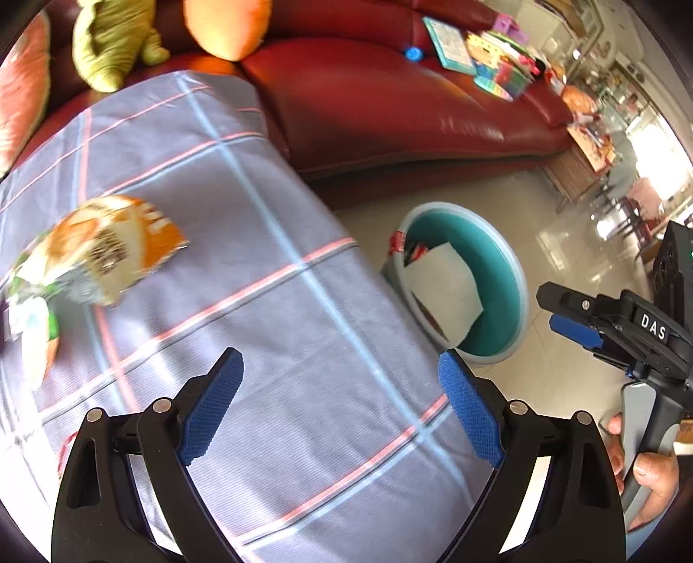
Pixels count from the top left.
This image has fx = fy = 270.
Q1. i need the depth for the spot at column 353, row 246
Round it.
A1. I'd estimate 22cm.

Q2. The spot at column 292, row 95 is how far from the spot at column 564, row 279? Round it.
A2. Best guess: 152cm.

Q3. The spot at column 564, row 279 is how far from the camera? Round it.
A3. About 107cm from the camera.

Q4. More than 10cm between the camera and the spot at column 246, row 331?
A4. Yes

